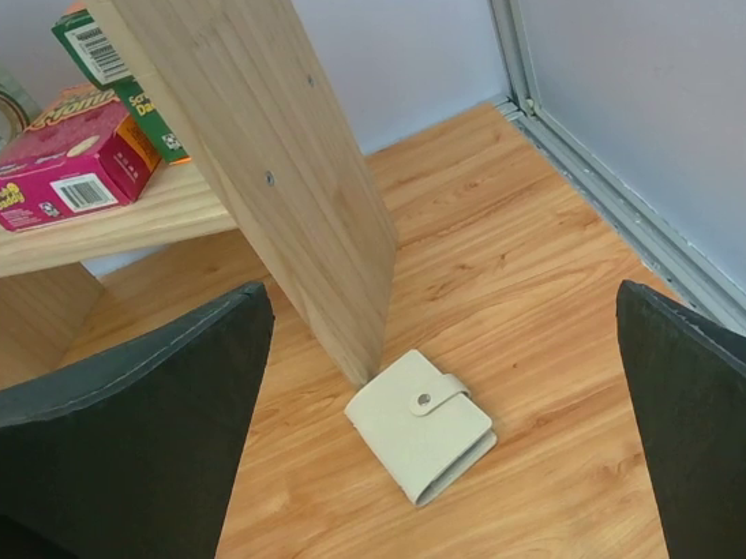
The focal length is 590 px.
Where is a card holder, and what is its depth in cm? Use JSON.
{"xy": [418, 419], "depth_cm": 43.6}
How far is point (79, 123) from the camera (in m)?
0.423
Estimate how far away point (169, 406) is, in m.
0.096
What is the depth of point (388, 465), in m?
0.423
